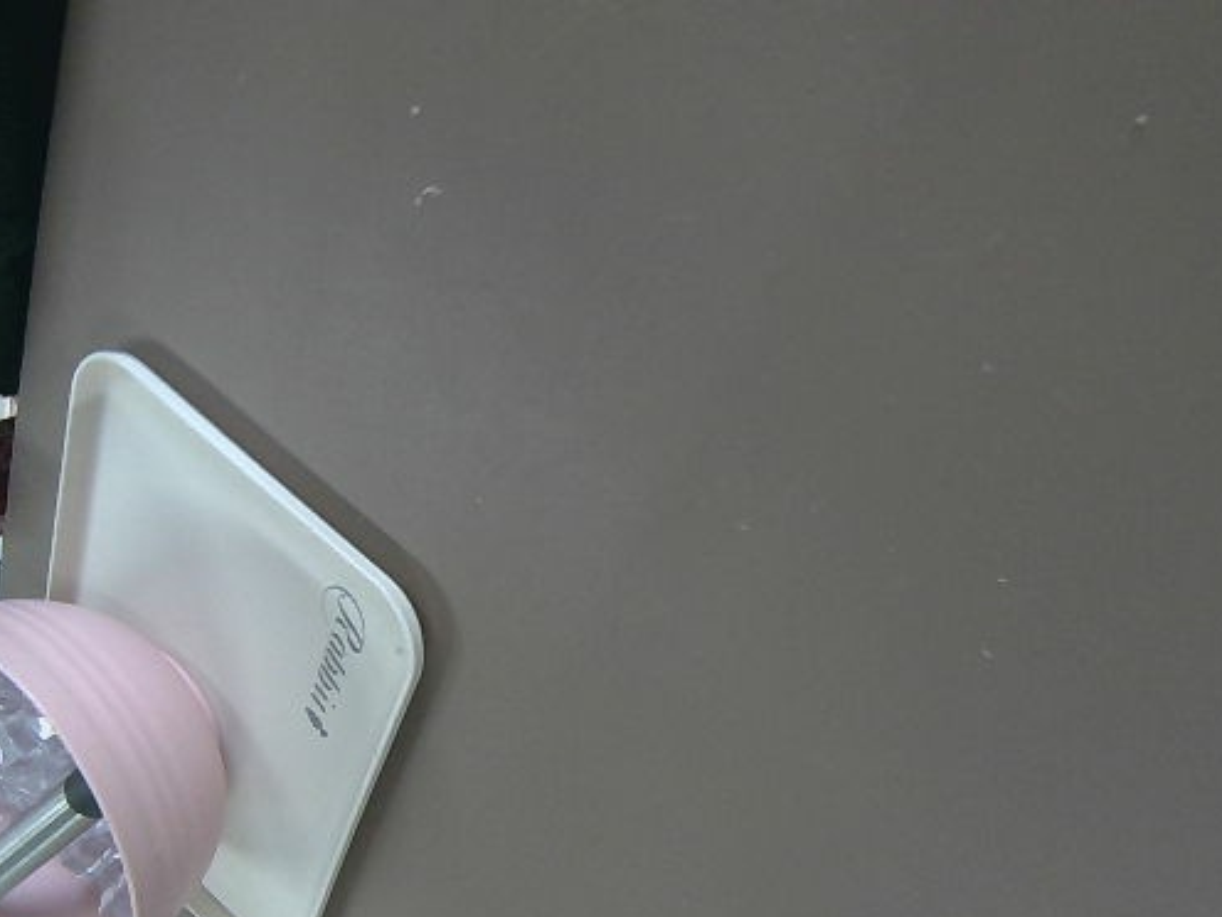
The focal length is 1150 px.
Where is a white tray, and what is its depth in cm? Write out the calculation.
Position in the image: (176, 536)
Endpoints: (118, 352), (344, 856)
Size in pixels = sqrt((344 - 118)^2 + (856 - 352)^2) = 552 px
Physical size ≈ 25.6 cm
Depth = focal length * physical size / size in pixels = 1150 * 25.6 / 552 = 53.3 cm
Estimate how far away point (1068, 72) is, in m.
0.28
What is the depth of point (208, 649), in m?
0.57
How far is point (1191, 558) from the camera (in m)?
0.31
